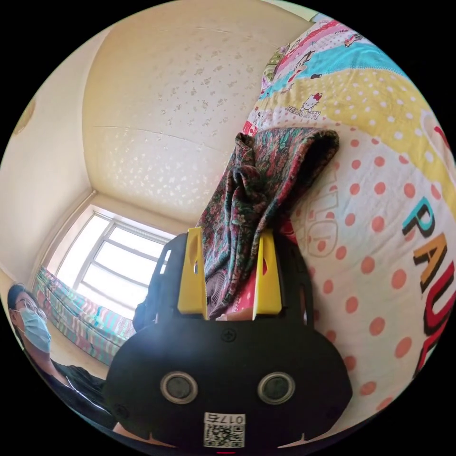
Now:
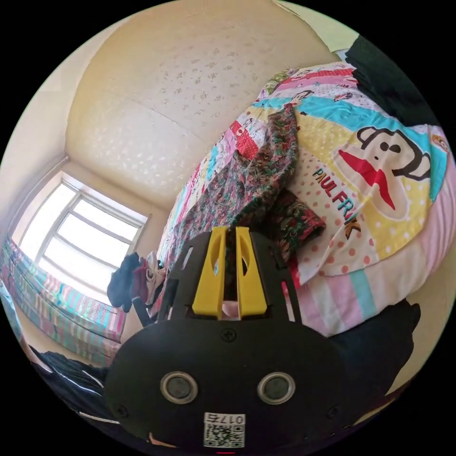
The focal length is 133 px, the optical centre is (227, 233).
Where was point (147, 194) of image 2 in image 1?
[178, 214]
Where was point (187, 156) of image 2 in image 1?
[208, 171]
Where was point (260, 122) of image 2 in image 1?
[267, 112]
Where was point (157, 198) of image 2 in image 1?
[189, 217]
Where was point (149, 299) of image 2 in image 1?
hidden
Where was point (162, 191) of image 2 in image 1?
[192, 210]
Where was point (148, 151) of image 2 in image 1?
[168, 174]
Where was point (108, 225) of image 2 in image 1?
[145, 249]
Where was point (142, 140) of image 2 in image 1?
[160, 164]
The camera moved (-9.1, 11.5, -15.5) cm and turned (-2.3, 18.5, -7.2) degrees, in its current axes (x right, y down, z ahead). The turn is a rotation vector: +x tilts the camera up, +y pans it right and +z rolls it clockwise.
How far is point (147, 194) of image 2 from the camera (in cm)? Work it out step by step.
Match in image 1: (178, 214)
Lens distortion: too large to triangulate
Depth by eye: about 194.2 cm
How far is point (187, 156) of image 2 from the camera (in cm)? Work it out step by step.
Match in image 1: (208, 171)
Lens distortion: too large to triangulate
Depth by eye: about 153.2 cm
